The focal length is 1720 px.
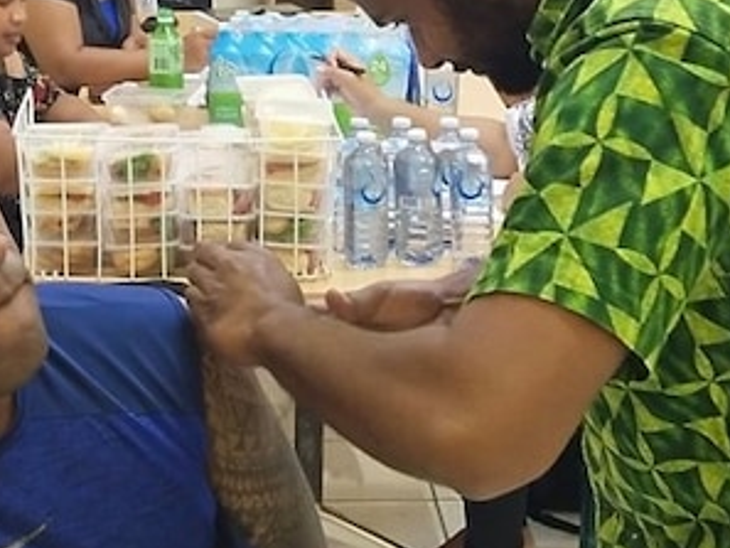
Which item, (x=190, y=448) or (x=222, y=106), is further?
(x=222, y=106)

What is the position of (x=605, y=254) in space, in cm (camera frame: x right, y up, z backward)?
(15, 1, -111)

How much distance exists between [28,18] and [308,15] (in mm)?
579

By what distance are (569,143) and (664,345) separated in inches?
7.0

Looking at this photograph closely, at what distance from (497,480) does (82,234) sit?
1313 mm

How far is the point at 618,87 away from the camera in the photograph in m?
1.11

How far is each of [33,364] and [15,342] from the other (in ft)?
0.08

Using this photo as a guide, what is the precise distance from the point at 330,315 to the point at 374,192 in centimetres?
118

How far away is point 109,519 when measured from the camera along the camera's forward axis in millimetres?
1386

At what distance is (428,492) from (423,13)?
7.22 ft

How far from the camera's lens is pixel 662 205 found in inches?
43.8

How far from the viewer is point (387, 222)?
2.60 meters

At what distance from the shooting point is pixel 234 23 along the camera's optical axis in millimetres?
3397

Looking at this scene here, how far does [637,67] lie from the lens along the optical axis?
1.11 meters

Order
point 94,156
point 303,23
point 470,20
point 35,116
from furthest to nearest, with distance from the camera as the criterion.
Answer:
1. point 303,23
2. point 35,116
3. point 94,156
4. point 470,20

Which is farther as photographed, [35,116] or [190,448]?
[35,116]

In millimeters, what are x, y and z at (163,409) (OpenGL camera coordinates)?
(-167, -112, -1421)

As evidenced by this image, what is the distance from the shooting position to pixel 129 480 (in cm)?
140

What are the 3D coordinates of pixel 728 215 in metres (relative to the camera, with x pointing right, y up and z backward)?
(0.23, 0.04, -1.14)

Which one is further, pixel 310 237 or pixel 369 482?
pixel 369 482

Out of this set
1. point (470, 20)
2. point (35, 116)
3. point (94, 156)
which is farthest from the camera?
point (35, 116)

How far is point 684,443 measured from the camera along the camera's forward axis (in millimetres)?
1293

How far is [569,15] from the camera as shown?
127 cm
